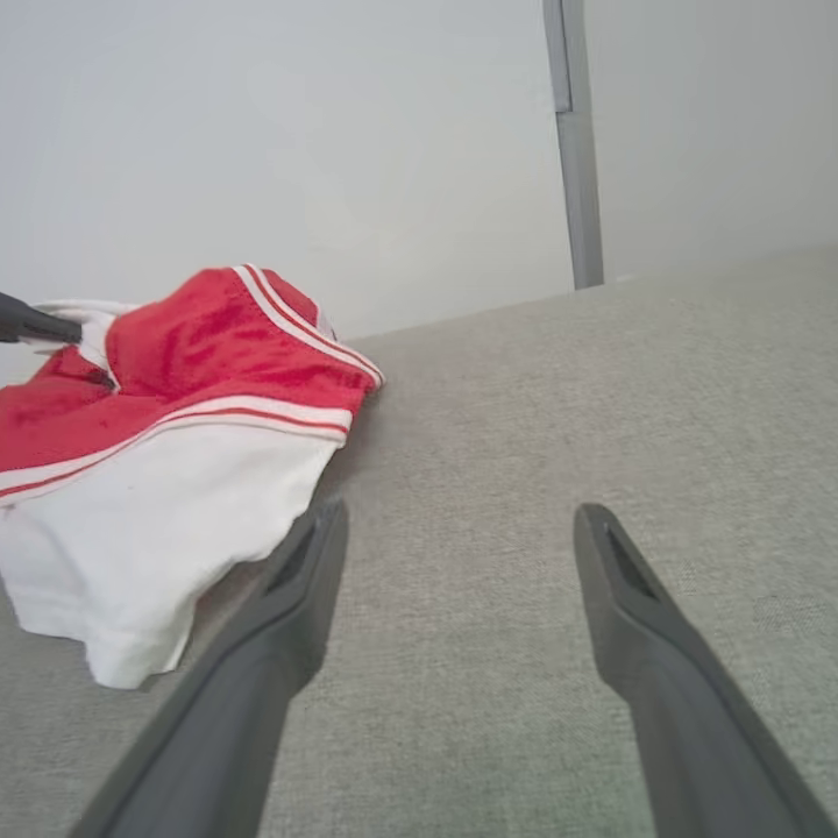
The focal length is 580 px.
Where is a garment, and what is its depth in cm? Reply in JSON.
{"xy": [141, 461], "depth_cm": 23.2}
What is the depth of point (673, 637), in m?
0.078
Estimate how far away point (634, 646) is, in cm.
8.1
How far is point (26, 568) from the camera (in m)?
0.224
